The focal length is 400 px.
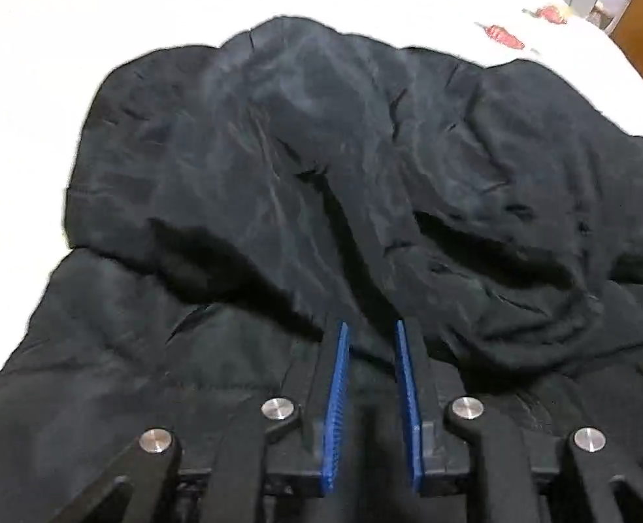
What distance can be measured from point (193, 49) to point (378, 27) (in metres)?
0.322

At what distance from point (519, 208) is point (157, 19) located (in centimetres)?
45.8

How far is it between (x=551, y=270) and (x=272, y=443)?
14.9cm

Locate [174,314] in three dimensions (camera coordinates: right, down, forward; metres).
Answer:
(-0.066, 0.024, 0.172)

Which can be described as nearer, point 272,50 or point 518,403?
point 518,403

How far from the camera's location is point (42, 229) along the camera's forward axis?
0.226 metres

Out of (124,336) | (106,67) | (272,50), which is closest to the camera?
(124,336)

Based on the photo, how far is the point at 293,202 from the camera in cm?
18.0

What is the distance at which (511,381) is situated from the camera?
17.0 centimetres

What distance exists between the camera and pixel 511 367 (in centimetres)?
15.7

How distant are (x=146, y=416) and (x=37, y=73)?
1.293 ft

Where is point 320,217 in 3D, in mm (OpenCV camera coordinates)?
(-1, -20, 180)

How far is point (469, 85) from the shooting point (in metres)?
0.239

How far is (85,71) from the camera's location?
325 millimetres

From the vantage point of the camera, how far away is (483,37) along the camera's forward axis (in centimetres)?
52.4

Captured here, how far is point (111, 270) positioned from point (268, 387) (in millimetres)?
95

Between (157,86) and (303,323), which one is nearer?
(303,323)

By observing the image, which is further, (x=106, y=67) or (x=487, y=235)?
(x=106, y=67)

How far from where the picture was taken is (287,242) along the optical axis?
0.564ft

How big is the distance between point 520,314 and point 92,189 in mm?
221

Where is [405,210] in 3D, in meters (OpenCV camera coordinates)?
(0.036, -0.022, 0.169)

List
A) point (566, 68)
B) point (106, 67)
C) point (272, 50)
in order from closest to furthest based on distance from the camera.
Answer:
point (272, 50) → point (106, 67) → point (566, 68)

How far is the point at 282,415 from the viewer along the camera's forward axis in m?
0.075
